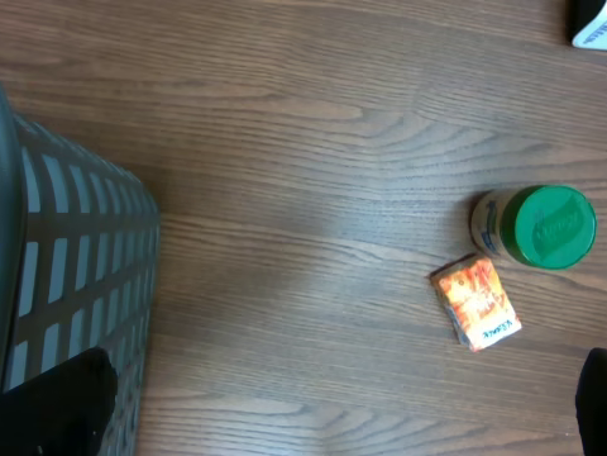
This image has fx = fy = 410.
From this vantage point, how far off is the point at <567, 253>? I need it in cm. 30.2 cm.
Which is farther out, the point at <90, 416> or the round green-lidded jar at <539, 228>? The round green-lidded jar at <539, 228>.
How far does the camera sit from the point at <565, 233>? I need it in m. 0.301 m.
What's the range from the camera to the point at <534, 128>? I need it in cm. 38.0 cm.
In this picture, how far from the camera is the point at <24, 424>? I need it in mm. 68 mm.
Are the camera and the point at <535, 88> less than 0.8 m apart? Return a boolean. True
